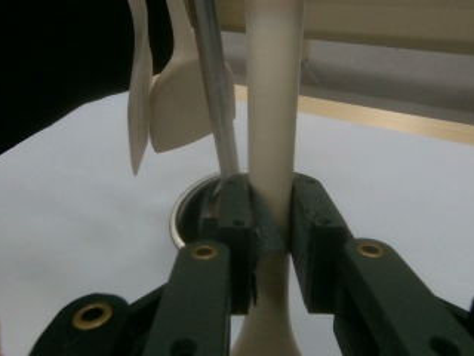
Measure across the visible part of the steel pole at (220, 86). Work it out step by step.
Physical size ≈ 2.3 cm
Opposite edges: (205, 90), (232, 84)
Apparent size = √((232 - 205)² + (90 - 84)²) = 28 px
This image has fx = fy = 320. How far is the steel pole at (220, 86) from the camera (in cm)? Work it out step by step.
Depth = focal length · physical size / apparent size = 320 · 2.3 / 28 = 26.3 cm
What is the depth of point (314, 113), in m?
0.531
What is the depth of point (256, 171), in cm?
8.4
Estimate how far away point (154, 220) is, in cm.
35.3
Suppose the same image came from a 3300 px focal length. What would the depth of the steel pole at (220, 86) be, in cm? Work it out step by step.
Depth = focal length · physical size / apparent size = 3300 · 2.3 / 28 = 271.1 cm
